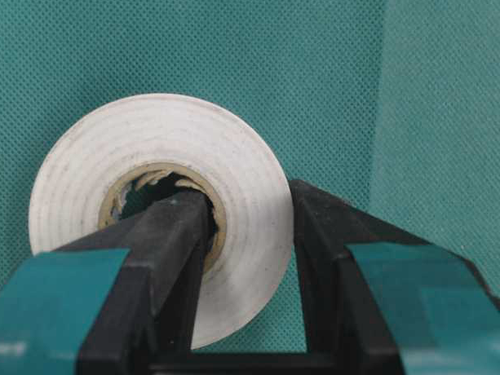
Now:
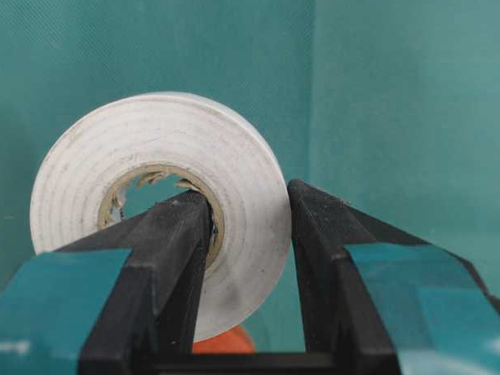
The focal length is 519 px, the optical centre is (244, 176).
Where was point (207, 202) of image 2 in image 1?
moved
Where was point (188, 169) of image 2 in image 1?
moved
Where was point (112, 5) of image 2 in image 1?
out of view
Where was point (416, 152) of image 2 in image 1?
out of view
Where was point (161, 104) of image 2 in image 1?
moved
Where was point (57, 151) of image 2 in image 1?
moved
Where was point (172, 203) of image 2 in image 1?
on the gripper
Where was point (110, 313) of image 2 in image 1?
on the gripper
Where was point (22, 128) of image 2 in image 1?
out of view
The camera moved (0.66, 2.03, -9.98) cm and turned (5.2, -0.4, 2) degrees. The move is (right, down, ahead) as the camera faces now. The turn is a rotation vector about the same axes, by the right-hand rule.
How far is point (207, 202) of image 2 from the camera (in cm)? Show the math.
Match in image 1: it moved, so can't triangulate
Depth by eye ≈ 13.7 cm
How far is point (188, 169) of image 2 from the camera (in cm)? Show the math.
Match in image 1: it moved, so can't triangulate
Depth by eye ≈ 13.0 cm
